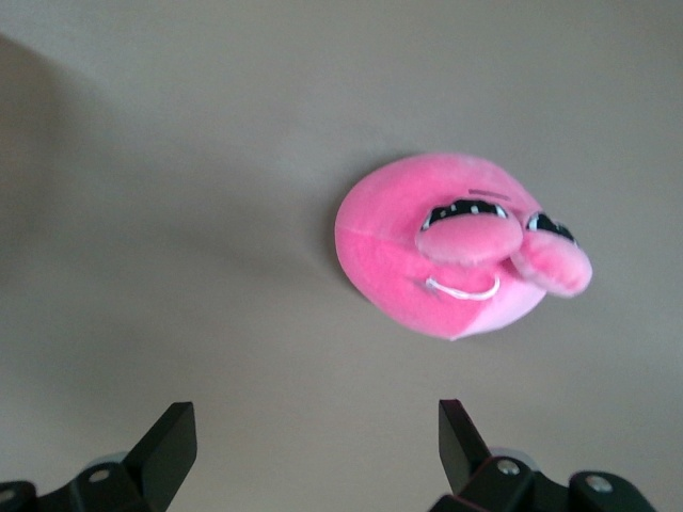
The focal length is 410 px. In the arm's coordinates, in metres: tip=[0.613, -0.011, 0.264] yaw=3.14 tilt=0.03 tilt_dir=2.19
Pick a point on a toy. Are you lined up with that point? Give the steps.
Toy: at (446, 244)
Where the gripper would land: (325, 279)
Gap right in the image ≈ 0.073 m
Gap up in the image ≈ 0.055 m
Image right, in the arm's axes = (cos(yaw), sin(yaw)) = (cos(3.14), sin(3.14)) = (-1.000, 0.002)
Image up, in the arm's axes = (-sin(yaw), cos(yaw)) = (-0.002, -1.000)
Move = gap right × image right + gap up × image up = 0.073 × (-1.000, 0.002) + 0.055 × (-0.002, -1.000) = (-0.073, -0.055) m
New position = tip + move = (0.613, -0.011) + (-0.073, -0.055) = (0.540, -0.066) m
Distance to move = √((-0.073)² + (-0.055)²) = 0.091 m
Lined up (within 0.02 m)? 0.091 ≥ 0.02, so no
